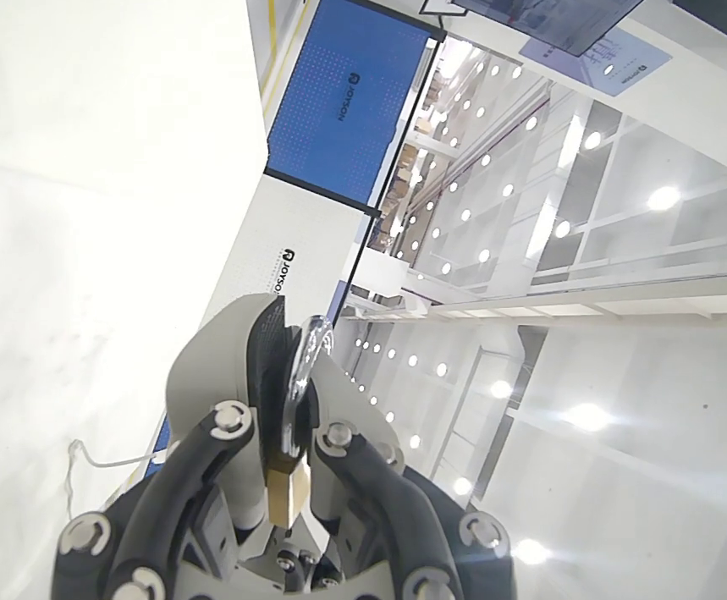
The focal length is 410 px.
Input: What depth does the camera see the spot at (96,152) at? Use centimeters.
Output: About 20 centimeters.
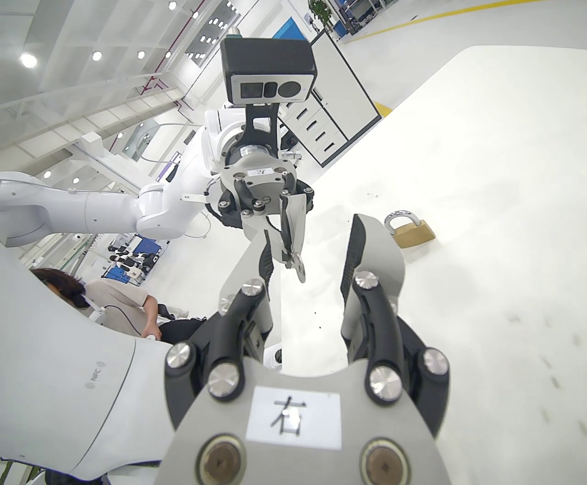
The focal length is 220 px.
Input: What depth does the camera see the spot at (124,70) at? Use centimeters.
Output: About 445 centimeters.
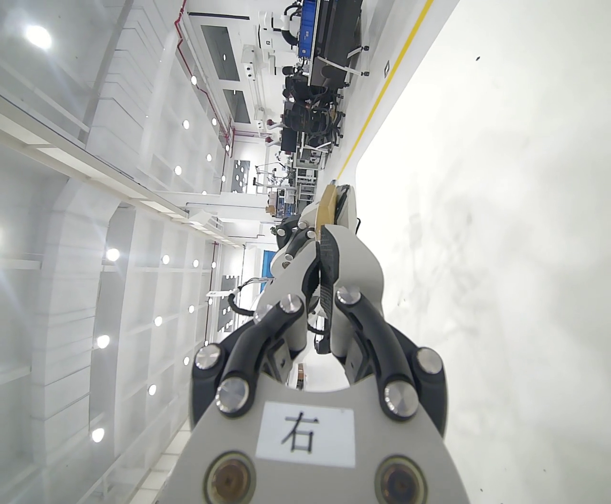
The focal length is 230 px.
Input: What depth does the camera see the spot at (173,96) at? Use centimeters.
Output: About 537 centimeters.
